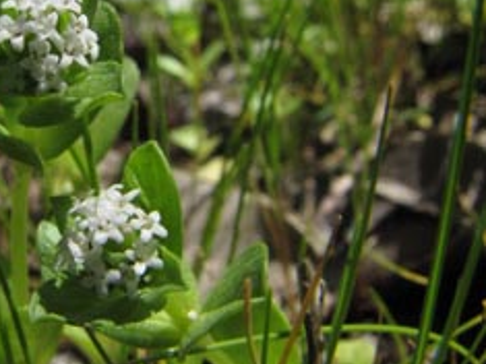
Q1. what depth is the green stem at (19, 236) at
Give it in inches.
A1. The depth is 9.1 in.

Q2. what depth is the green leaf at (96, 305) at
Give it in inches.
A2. The depth is 8.0 in.

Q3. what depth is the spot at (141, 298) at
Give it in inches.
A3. The depth is 8.0 in.

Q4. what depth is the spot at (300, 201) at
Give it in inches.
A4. The depth is 12.9 in.

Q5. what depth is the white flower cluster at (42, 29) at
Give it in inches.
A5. The depth is 8.0 in.

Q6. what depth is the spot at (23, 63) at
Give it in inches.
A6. The depth is 8.0 in.

